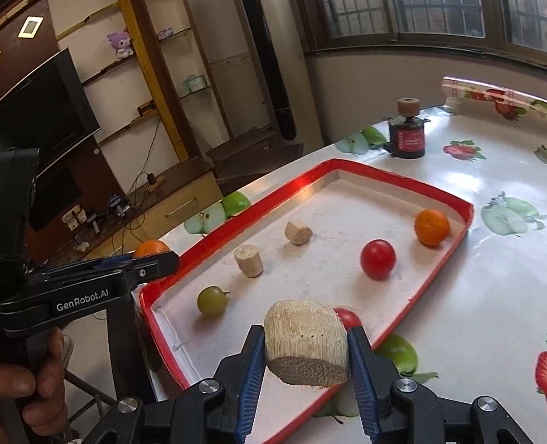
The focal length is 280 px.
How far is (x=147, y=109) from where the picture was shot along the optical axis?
5.786 ft

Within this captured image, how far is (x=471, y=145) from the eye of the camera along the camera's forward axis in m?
0.379

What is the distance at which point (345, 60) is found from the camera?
1655 mm

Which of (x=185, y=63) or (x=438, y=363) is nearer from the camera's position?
(x=438, y=363)

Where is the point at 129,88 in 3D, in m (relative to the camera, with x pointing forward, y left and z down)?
(1.639, 1.036, -0.983)

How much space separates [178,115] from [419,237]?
1984 millimetres

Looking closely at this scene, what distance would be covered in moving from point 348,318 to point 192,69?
2.141 meters

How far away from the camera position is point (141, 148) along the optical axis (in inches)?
74.01

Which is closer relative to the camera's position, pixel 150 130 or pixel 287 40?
pixel 287 40

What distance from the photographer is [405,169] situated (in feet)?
1.204

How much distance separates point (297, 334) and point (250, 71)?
230.4cm

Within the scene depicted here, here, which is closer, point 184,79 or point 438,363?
point 438,363

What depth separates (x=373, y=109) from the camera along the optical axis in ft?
5.567

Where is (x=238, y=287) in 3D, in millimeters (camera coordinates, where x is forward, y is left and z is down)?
(268, 35, 63)

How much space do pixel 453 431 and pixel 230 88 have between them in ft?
7.614

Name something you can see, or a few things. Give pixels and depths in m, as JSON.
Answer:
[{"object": "black-and-red jar", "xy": [408, 134], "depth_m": 0.365}, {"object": "green grape-like fruit", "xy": [212, 299], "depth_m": 0.237}]

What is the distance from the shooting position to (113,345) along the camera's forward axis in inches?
9.97

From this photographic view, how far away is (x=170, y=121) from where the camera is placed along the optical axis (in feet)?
6.101
